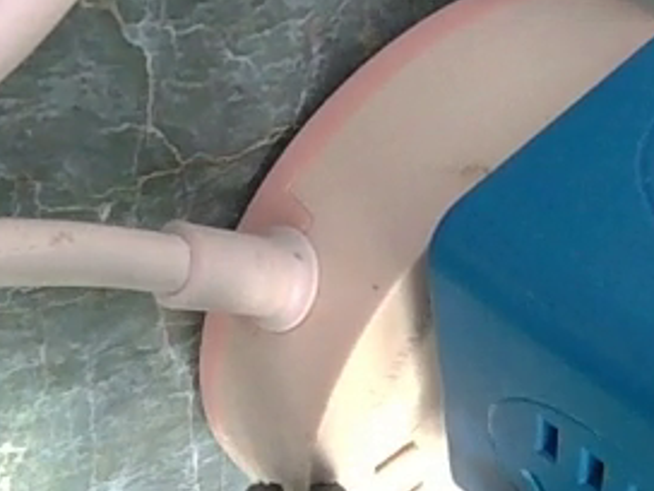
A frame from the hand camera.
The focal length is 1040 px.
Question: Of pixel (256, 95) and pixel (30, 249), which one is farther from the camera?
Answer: pixel (256, 95)

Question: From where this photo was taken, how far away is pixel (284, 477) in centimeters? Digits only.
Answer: 13.7

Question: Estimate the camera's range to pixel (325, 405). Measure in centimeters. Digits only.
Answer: 12.6

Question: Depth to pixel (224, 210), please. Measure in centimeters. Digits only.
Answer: 14.5

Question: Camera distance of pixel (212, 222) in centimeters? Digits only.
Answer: 14.4

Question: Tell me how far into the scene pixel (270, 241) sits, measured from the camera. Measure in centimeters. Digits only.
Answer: 12.7

